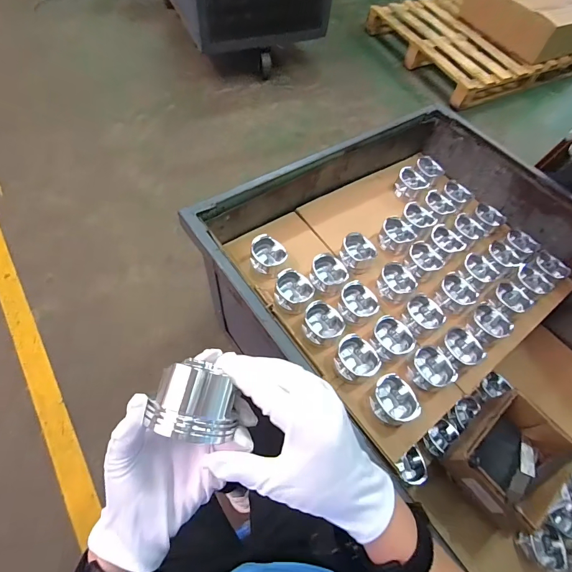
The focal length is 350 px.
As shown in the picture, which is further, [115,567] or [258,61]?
[258,61]

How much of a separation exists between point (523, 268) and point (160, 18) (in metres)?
2.485

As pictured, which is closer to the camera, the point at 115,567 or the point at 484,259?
the point at 115,567

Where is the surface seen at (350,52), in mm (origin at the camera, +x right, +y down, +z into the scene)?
(399, -1433, 2129)

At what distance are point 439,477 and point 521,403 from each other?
0.738 ft

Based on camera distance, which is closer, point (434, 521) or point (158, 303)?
point (434, 521)

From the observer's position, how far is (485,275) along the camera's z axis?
29.61 inches

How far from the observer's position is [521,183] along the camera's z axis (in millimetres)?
805

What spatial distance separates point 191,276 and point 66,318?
457 millimetres

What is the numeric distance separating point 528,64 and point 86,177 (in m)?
2.388

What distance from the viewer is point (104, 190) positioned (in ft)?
4.874

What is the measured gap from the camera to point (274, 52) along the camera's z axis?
1.930 metres

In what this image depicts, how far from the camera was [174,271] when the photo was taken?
4.560ft

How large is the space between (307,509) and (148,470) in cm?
13.3

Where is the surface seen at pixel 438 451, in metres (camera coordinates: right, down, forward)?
(0.317, 0.343, 0.720)

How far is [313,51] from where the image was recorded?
202.5 centimetres

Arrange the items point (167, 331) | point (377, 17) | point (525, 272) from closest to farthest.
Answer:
point (525, 272) < point (167, 331) < point (377, 17)

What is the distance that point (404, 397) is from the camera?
580 mm

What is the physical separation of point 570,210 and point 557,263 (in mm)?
117

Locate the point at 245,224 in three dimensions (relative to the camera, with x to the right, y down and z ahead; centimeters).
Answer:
(-8.8, -13.2, 74.9)

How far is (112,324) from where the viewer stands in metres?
1.276

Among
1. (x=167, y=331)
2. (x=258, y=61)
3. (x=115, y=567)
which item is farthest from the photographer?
(x=258, y=61)

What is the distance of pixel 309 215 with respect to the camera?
31.95 inches
